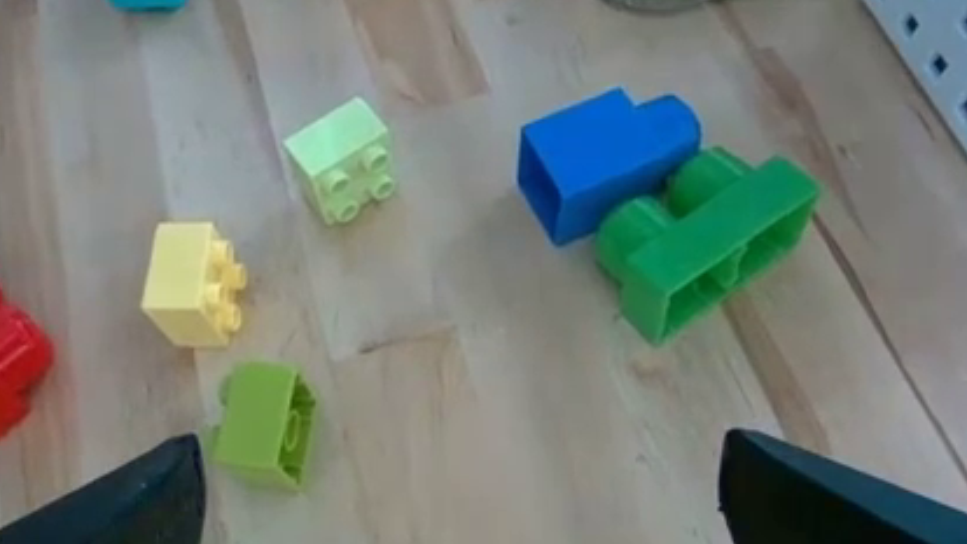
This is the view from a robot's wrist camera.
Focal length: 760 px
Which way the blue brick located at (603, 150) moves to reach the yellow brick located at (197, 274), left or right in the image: left.
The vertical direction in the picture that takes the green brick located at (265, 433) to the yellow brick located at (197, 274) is up.
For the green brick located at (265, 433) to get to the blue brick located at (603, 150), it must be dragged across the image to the right.
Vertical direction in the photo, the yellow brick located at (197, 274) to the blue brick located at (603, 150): up.
